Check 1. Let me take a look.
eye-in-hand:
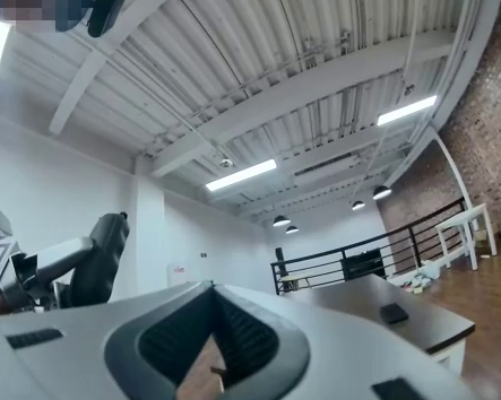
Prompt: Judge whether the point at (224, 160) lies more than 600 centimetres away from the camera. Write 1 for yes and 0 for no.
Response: 0

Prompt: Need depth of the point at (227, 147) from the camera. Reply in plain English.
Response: In camera coordinates, the point at (227, 147) has a depth of 300 centimetres.

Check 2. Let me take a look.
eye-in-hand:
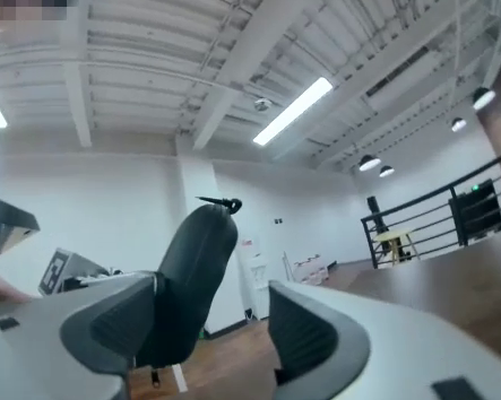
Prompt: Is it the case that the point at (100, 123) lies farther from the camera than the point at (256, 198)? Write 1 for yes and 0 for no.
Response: 0

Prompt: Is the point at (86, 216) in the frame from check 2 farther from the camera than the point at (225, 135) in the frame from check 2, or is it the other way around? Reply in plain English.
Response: Comparing the point at (225, 135) in the frame from check 2 and the point at (86, 216) in the frame from check 2, the more distant object is the point at (225, 135) in the frame from check 2.

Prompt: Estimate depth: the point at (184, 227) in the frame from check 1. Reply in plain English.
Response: The point at (184, 227) in the frame from check 1 is at a depth of 330 centimetres.

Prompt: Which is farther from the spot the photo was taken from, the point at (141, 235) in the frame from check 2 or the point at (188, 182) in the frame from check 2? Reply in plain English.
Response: Between the point at (141, 235) in the frame from check 2 and the point at (188, 182) in the frame from check 2, the one lying at greater depth is the point at (188, 182) in the frame from check 2.

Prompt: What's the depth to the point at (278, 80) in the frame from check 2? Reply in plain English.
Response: Seen from the camera, the point at (278, 80) in the frame from check 2 lies at a depth of 215 centimetres.

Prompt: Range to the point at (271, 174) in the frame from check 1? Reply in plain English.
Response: The depth of the point at (271, 174) in the frame from check 1 is 394 centimetres.

